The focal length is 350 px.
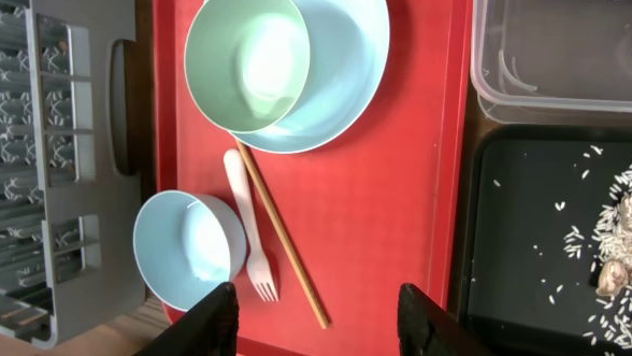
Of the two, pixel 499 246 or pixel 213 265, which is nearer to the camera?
pixel 499 246

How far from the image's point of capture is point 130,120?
1.305 ft

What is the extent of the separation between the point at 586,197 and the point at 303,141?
0.218 meters

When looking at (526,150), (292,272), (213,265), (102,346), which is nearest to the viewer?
(526,150)

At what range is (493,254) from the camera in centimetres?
27.5

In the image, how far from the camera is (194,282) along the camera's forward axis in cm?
37.3

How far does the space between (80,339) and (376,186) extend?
0.475 m

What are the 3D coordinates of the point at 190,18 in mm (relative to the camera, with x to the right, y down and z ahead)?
(-127, -161, 349)

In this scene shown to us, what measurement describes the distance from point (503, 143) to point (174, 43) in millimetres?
326

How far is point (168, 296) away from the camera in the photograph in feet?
1.154

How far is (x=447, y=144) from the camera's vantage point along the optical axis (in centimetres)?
27.2

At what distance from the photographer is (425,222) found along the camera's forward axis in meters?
0.291

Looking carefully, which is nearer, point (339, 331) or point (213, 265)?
point (339, 331)

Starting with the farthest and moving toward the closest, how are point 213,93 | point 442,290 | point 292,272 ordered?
point 292,272 > point 213,93 > point 442,290

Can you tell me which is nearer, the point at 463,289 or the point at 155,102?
the point at 463,289

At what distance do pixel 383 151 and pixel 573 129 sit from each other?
0.135 meters

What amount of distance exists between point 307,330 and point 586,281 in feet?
0.779

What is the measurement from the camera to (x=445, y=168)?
0.274 m

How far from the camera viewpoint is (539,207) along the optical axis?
25.9 centimetres

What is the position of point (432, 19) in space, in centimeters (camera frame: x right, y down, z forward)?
(9.1, -12.4, 26.9)

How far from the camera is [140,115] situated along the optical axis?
0.392m

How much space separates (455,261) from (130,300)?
362mm

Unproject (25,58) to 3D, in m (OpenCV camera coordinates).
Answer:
(-0.360, -0.148, 0.426)
